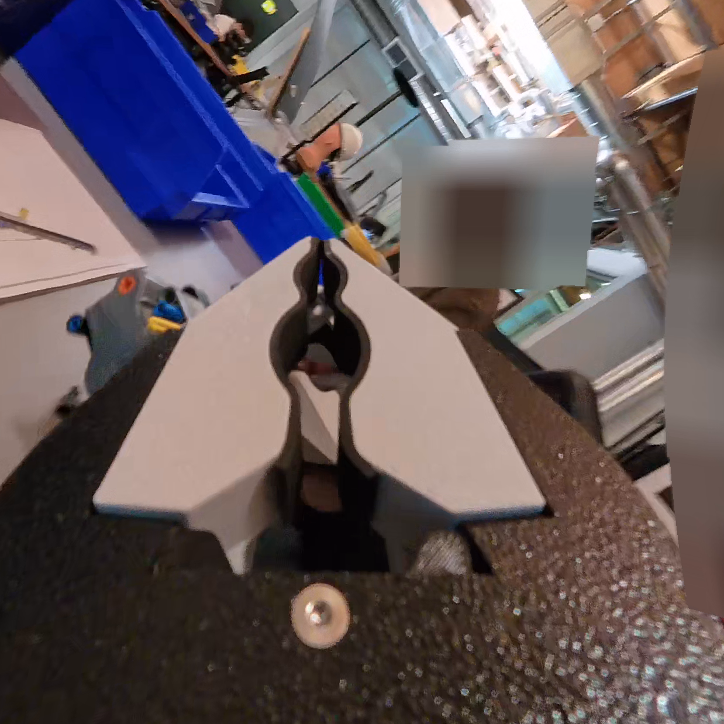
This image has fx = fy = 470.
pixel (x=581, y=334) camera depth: 4158 mm.
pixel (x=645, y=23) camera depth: 3212 mm.
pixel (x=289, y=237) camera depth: 696 mm.
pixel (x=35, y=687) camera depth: 47 mm.
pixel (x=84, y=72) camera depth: 340 mm.
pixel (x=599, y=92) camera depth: 3261 mm.
